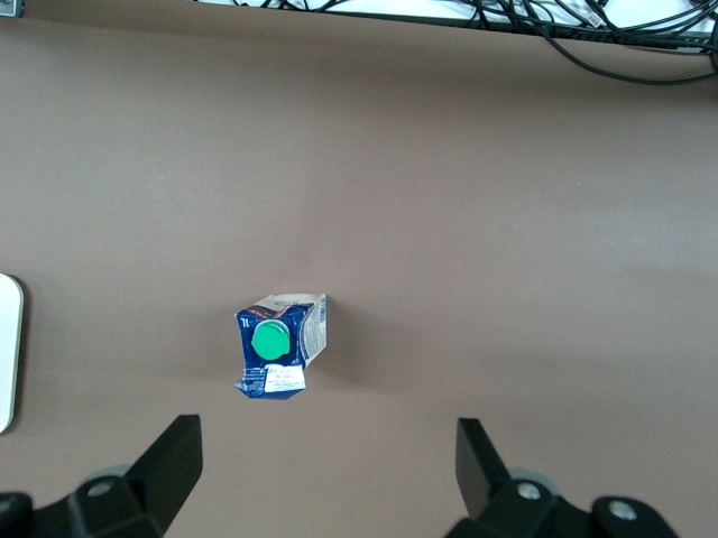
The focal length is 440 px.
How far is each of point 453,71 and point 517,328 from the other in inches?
13.57

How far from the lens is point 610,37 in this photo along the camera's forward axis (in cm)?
55.3

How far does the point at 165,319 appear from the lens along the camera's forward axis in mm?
571

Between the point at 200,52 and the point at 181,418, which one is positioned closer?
the point at 181,418

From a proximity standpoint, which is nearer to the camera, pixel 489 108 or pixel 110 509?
pixel 110 509

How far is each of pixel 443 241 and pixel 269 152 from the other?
0.831ft

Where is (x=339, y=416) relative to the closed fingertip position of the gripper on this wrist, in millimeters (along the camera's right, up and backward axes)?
(-19, -132, -408)

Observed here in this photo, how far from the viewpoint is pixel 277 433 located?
574 mm

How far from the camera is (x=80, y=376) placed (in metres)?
0.575

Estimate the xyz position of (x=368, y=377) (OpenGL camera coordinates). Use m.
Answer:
(0.009, -0.140, -0.570)

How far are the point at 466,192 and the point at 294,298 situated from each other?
258 mm

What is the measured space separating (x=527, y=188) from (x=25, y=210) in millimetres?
661

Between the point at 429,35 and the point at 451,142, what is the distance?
142 mm

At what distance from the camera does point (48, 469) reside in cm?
57.9

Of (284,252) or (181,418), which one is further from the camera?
(284,252)

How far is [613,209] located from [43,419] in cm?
80.5

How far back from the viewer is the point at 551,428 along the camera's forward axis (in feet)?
1.867

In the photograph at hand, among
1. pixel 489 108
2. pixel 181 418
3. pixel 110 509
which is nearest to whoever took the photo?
pixel 110 509

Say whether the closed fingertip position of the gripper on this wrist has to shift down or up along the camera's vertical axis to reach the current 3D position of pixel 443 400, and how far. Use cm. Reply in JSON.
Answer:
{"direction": "down", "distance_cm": 11.1}

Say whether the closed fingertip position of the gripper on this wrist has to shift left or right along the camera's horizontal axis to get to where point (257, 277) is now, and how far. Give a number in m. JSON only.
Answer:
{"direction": "left", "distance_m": 0.126}

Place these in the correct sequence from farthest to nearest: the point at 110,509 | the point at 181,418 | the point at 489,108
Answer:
1. the point at 489,108
2. the point at 181,418
3. the point at 110,509

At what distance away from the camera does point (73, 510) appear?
0.327ft

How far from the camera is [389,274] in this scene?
0.566 metres

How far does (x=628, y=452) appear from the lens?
569 millimetres

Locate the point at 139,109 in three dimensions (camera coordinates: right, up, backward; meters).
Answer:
(-0.291, 0.212, -0.563)

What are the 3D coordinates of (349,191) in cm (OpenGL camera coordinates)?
(-1.6, 10.3, -56.3)

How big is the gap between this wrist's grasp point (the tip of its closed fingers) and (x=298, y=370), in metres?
0.215
